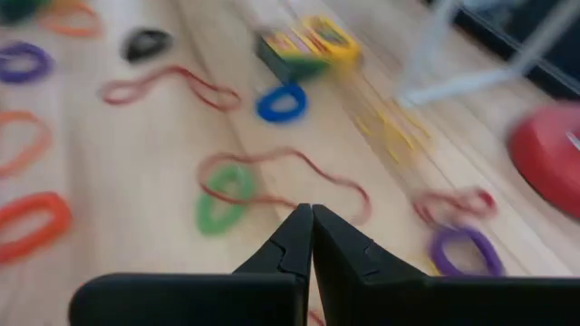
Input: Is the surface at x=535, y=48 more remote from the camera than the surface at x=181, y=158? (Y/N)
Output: Y
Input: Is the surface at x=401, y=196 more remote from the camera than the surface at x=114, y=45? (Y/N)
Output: N
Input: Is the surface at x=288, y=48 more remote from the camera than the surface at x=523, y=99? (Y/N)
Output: N
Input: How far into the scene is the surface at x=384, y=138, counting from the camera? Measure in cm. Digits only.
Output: 29.0
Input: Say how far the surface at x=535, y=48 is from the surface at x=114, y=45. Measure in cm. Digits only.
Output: 50.2
